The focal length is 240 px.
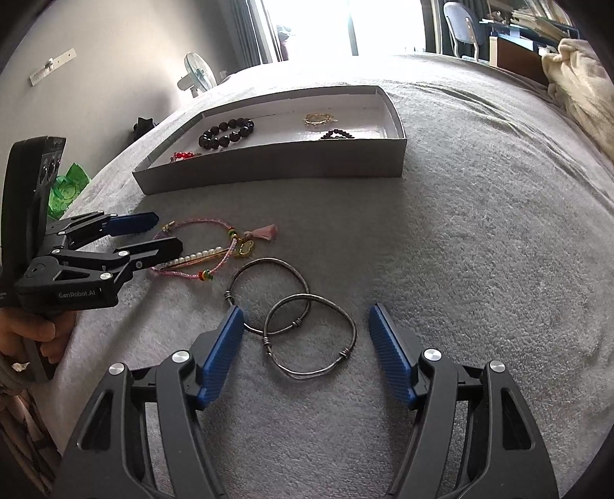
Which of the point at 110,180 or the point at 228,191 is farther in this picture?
the point at 110,180

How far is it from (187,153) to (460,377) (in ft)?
1.069

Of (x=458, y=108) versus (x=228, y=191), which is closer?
(x=228, y=191)

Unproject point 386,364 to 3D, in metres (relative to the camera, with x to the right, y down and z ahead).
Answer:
(0.034, 0.046, 0.086)

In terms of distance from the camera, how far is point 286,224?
0.163 meters

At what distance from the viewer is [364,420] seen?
80mm

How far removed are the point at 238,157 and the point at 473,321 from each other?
0.205 m

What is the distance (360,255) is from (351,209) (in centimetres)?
4.0

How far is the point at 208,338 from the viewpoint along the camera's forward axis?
8.7 centimetres

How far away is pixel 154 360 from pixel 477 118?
0.446 m

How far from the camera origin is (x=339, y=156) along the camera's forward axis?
171mm

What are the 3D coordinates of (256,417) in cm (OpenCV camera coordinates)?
(-2.2, 7.6, 8.8)

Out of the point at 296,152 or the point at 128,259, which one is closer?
the point at 128,259

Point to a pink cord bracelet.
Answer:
[200,246]

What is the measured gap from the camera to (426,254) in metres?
0.126

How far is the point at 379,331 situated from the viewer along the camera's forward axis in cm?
9.7

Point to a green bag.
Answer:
(67, 187)

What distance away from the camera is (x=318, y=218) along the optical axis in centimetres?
16.1

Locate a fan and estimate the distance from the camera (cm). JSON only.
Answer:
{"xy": [197, 75], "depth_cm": 122.9}

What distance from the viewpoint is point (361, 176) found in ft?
0.598

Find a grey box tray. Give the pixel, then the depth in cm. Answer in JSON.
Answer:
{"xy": [276, 168], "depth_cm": 19.1}
